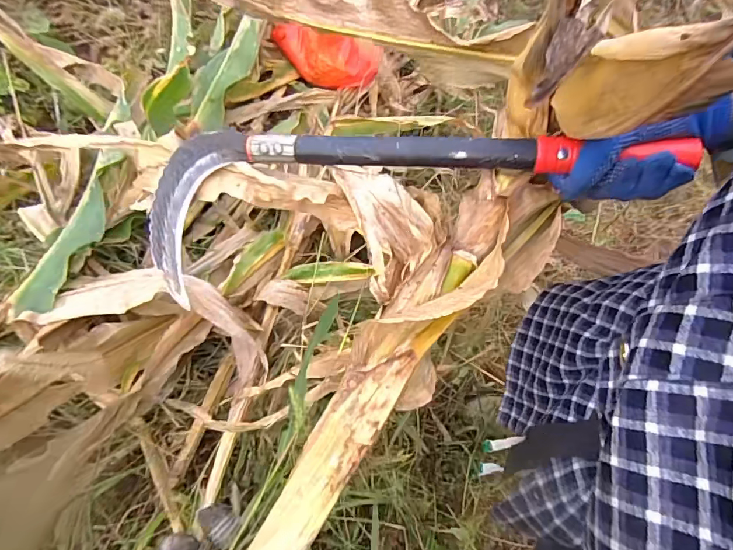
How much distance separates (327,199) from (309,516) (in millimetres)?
249

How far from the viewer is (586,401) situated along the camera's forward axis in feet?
1.18

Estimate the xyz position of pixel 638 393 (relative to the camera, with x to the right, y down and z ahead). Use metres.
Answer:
(0.120, 0.052, 0.194)

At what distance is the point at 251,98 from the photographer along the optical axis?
1.11 meters

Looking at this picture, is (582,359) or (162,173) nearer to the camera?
(582,359)

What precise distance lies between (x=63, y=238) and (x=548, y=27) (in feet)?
2.37

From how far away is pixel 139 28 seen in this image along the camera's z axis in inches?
54.96

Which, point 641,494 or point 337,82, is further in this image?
point 337,82

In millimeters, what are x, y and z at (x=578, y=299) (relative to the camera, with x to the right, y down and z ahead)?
(204, 24, 425)

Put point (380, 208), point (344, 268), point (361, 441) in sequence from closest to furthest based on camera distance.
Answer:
point (361, 441)
point (380, 208)
point (344, 268)

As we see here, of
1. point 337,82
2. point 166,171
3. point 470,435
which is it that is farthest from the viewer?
point 337,82

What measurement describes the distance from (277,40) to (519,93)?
3.507ft

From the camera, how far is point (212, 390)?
71.3 cm

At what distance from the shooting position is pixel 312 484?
0.869 ft

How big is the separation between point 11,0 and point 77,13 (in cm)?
15.5

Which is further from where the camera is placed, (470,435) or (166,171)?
(470,435)

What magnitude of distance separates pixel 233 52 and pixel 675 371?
1.10 m

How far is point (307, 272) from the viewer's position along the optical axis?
0.80 m

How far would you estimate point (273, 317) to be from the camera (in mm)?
761

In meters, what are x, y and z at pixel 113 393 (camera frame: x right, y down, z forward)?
(-0.370, 0.173, 0.662)

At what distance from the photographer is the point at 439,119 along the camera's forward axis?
49.03 inches

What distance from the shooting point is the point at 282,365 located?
0.74 m

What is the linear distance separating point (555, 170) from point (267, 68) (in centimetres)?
102.7
